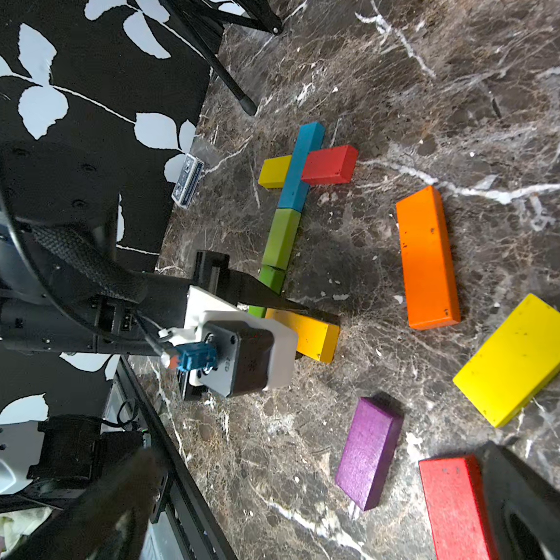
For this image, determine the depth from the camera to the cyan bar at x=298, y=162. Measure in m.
~0.352 m
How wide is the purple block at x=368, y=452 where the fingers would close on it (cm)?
~3.2 cm
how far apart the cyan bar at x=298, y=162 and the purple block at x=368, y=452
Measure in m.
~0.268 m
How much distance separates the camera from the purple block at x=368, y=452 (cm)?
~21.1 cm
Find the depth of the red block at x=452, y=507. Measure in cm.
~16.9 cm
